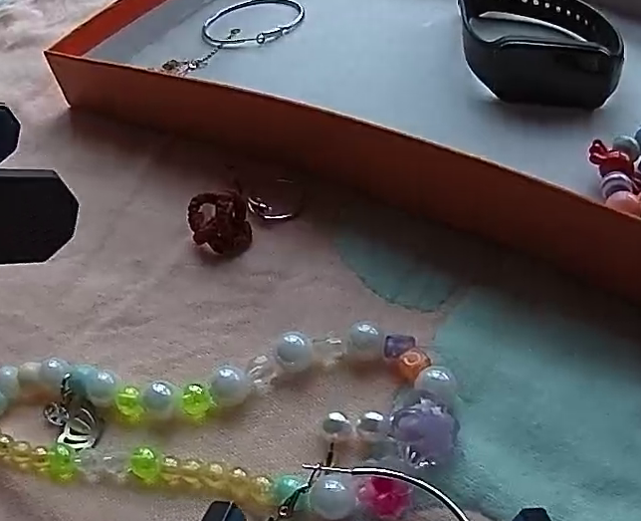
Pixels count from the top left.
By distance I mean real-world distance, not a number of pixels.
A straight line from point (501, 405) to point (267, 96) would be 110mm long.
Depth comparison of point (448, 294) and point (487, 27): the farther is point (487, 27).
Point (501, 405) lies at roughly 136mm from the camera.
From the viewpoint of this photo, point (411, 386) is 140mm away.
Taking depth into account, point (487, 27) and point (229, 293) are 174mm apart.
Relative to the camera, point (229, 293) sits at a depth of 170mm.
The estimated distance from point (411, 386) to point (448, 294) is 31mm.
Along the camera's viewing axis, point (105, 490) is 133mm out.
